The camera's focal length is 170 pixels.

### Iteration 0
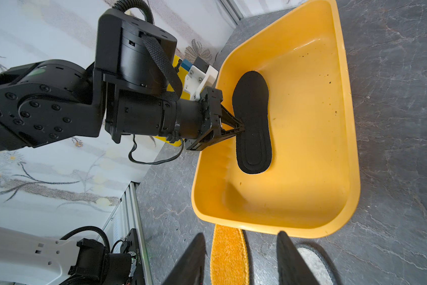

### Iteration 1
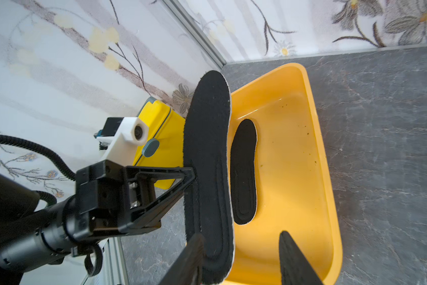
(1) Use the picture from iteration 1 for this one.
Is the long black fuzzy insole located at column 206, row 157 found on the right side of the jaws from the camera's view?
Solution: No.
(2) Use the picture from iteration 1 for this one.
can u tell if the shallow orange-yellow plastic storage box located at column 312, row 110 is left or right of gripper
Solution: right
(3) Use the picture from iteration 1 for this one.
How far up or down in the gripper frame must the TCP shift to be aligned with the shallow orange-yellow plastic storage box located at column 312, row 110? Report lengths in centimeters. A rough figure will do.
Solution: up: 2
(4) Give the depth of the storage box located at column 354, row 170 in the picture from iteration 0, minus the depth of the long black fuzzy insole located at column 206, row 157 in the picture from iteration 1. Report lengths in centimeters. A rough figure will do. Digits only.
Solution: -5
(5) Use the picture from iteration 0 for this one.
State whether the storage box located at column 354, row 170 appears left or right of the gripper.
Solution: right
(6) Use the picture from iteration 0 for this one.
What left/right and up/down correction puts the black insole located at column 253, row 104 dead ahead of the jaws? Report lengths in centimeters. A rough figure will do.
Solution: right: 3 and up: 0
